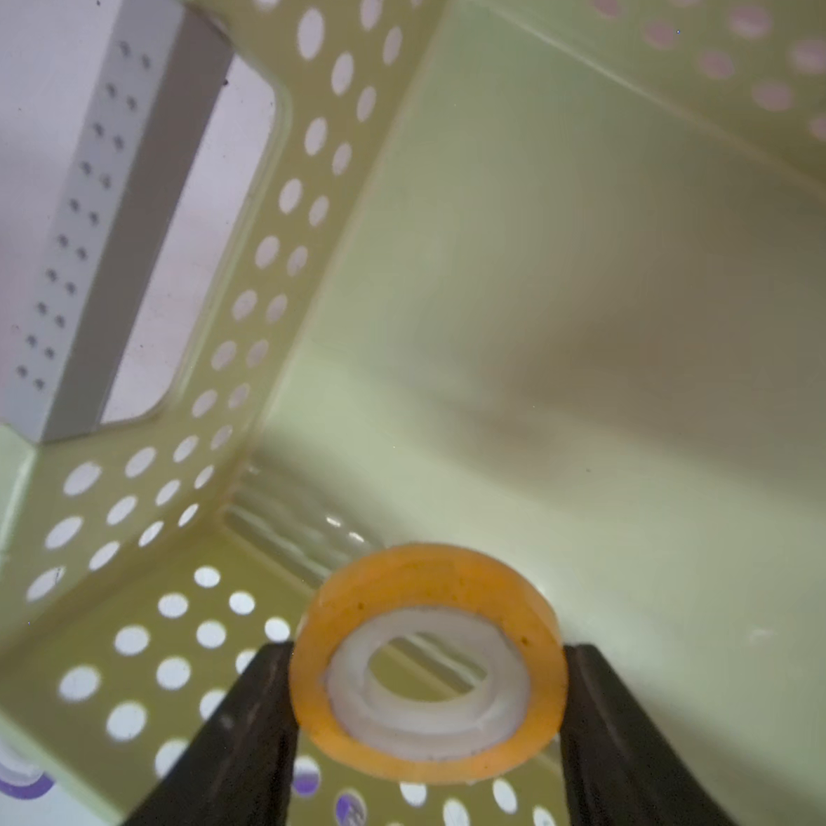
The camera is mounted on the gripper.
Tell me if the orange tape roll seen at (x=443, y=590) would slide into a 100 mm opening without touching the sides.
Yes.
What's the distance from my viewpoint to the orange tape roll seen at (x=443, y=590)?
~8.2 cm.
